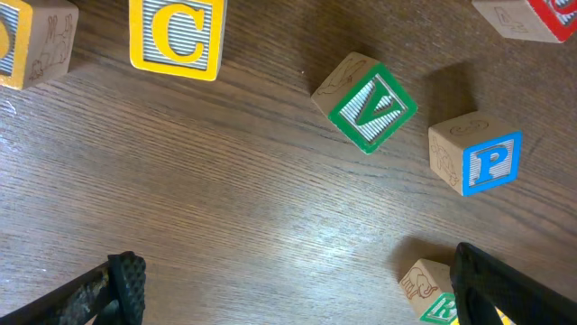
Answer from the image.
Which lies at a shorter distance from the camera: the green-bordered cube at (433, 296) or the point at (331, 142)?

the point at (331, 142)

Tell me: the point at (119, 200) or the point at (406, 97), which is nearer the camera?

the point at (406, 97)

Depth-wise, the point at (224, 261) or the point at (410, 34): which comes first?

the point at (410, 34)

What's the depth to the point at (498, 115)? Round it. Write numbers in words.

seven inches

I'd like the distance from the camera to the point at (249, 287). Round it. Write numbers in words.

eight inches

